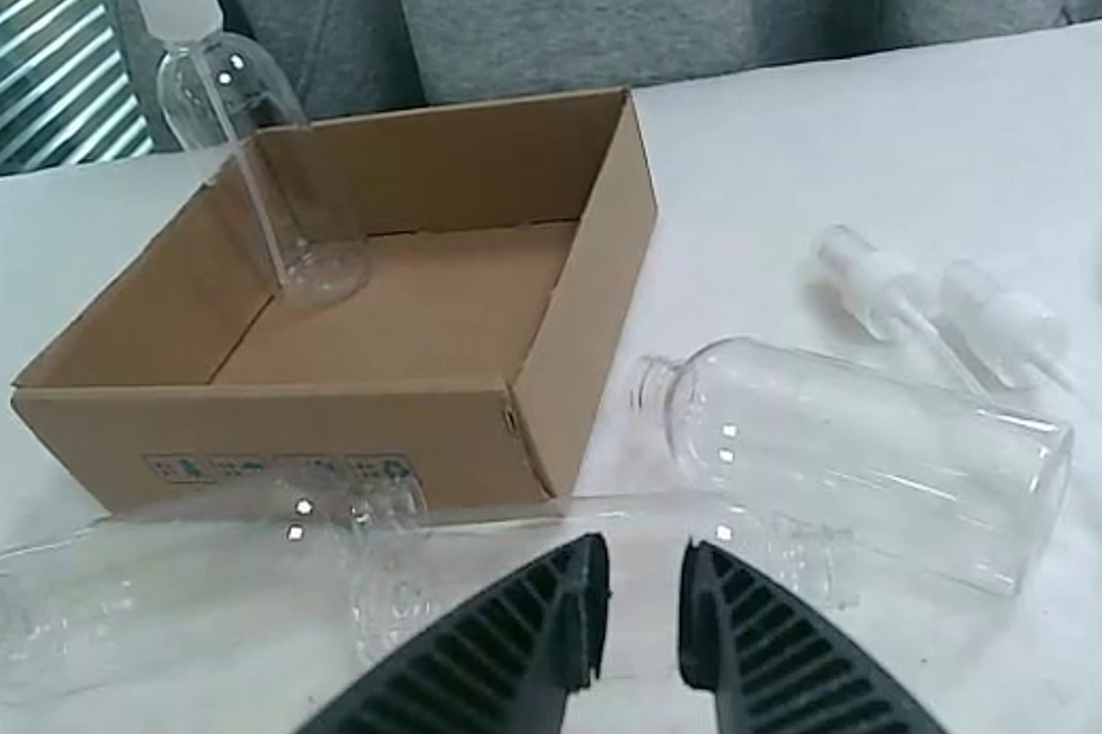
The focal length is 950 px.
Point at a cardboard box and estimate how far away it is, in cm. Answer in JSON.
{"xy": [587, 304], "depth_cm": 30.4}
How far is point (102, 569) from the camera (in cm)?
29.2
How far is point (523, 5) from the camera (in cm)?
47.9
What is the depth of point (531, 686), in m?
0.108
